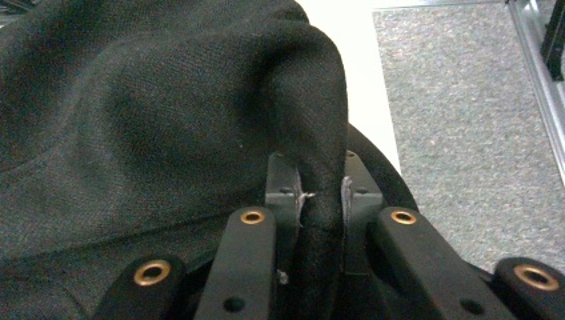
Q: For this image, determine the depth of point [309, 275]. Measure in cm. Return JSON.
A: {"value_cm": 8.2}
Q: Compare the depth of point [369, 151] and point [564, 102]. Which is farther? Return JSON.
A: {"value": "point [564, 102]"}
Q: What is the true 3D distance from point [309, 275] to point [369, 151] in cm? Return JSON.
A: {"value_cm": 7.6}
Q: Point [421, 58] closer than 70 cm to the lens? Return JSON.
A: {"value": false}
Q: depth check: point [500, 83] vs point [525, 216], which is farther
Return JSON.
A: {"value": "point [500, 83]"}
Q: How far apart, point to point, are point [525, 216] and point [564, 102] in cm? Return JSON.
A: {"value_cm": 40.3}
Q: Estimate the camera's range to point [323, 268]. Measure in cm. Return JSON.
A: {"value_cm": 8.2}
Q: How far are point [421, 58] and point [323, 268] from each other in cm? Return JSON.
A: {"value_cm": 110.0}
